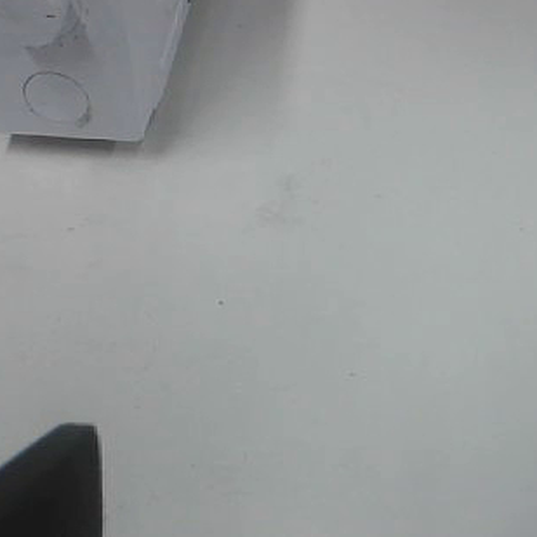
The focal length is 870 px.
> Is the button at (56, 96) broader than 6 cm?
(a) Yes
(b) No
b
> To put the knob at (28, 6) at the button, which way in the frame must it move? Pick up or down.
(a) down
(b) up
a
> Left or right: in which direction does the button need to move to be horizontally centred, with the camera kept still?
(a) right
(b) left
a
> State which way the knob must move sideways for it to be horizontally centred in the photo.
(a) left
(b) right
b
